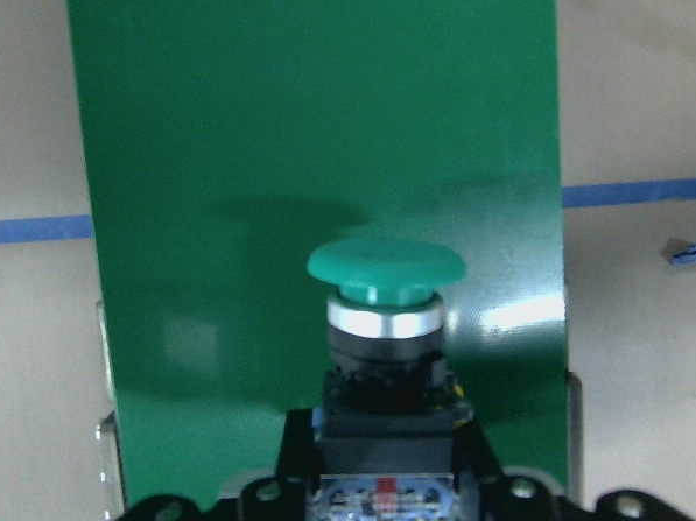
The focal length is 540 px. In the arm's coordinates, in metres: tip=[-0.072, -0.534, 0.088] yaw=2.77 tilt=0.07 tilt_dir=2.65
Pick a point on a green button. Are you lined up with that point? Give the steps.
Green button: at (375, 270)
Going straight down, the gripper lands at: (385, 437)
Gap right in the image ≈ -0.005 m
Gap up in the image ≈ 0.054 m
Image right, in the arm's axes = (cos(yaw), sin(yaw)) = (cos(2.77), sin(2.77)) = (-0.932, 0.363)
Image up, in the arm's axes = (-sin(yaw), cos(yaw)) = (-0.363, -0.932)
Move = gap right × image right + gap up × image up = -0.005 × (-0.932, 0.363) + 0.054 × (-0.363, -0.932) = (-0.015, -0.052) m
Target = tip + move = (-0.072, -0.534) + (-0.015, -0.052) = (-0.087, -0.586) m
Length of the move = √((-0.015)² + (-0.052)²) = 0.054 m
Lined up (within 0.02 m)? 0.054 ≥ 0.02, so no
